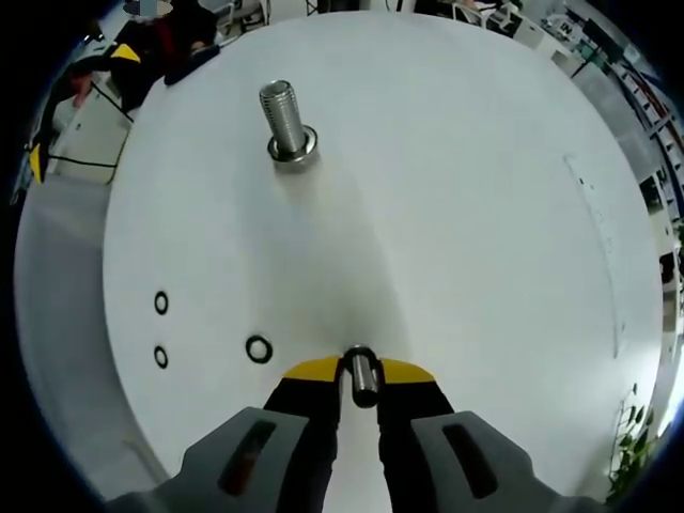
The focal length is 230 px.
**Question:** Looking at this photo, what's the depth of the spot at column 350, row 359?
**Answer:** Approx. 123 mm

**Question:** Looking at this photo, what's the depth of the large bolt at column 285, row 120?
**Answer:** Approx. 106 mm

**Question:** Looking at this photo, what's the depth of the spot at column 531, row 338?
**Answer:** Approx. 126 mm

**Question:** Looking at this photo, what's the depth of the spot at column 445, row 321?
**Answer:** Approx. 130 mm

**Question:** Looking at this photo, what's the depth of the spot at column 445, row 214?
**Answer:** Approx. 143 mm

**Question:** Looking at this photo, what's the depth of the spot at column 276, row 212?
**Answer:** Approx. 144 mm

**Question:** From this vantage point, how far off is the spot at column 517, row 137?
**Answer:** Approx. 162 mm

